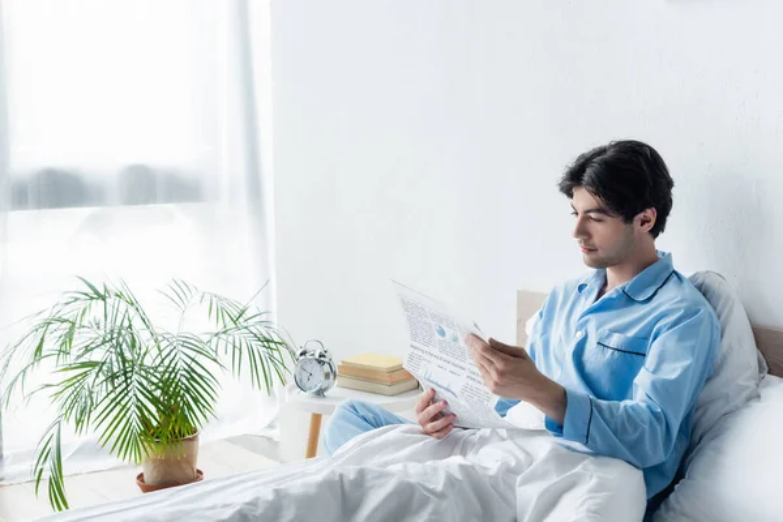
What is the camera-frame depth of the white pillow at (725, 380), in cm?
173.5
